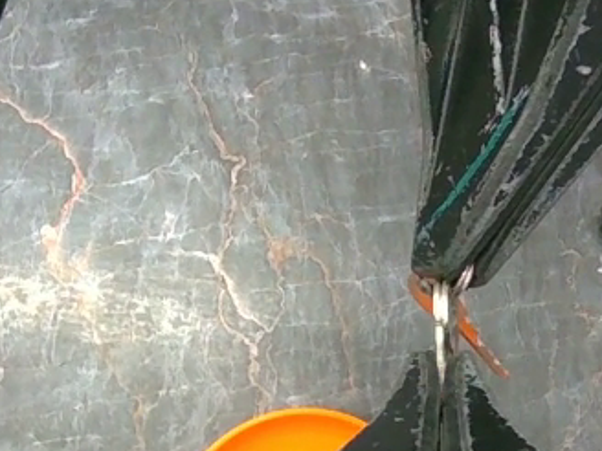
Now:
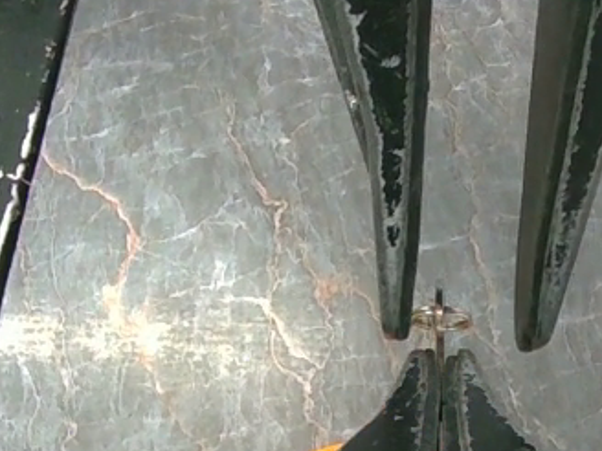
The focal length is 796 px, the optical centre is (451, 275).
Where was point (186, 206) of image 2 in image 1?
[138, 151]
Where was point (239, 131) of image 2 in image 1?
[200, 80]
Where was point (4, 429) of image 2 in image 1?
out of view
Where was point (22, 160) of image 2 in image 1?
out of view
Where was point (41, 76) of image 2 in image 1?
out of view
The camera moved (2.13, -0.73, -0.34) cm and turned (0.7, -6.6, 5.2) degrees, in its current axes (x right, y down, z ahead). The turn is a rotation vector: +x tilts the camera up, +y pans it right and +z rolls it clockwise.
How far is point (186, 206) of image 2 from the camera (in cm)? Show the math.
In image 1: (138, 151)
Lens distortion: small
Corrected for the turn = (138, 151) rotated by (-0.7, 6.6, -5.2) degrees = (231, 189)
Shift in x = 231 − 186 = 45 px
Pixels from centre = 231 − 451 = -220 px
Depth = (focal length × move right − pixels from centre × move ahead) ÷ shift = (796 × 2.13 − (-220) × (-0.34)) ÷ 45 = (1695.48 − 74.8) ÷ 45 = 1620.68 ÷ 45 = 36.0 cm
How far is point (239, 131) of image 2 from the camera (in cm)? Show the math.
In image 1: (200, 80)
Lens distortion: small
Corrected for the turn = (200, 80) rotated by (-0.7, 6.6, -5.2) degrees = (283, 115)
Shift in x = 283 − 239 = 44 px
Pixels from centre = 283 − 451 = -168 px
Depth = (focal length × move right − pixels from centre × move ahead) ÷ shift = (796 × 2.13 − (-168) × (-0.34)) ÷ 44 = (1695.48 − 57.12) ÷ 44 = 1638.36 ÷ 44 = 37.2 cm
